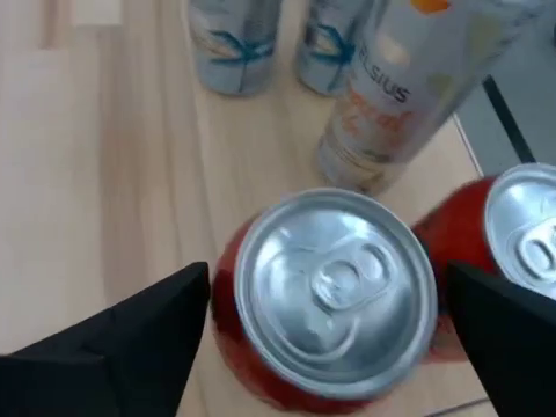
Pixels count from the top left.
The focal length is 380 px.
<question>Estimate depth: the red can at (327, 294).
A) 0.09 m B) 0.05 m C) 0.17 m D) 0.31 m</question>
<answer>A</answer>
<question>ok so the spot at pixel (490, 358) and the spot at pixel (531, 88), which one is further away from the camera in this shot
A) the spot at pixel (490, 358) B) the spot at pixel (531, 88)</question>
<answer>B</answer>
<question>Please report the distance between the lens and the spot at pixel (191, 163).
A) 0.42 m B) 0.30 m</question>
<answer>B</answer>
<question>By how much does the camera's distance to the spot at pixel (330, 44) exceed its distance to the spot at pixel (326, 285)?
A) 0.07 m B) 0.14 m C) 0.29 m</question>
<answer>B</answer>
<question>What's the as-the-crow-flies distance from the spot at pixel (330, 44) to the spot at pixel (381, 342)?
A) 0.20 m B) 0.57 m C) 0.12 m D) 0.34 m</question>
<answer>A</answer>
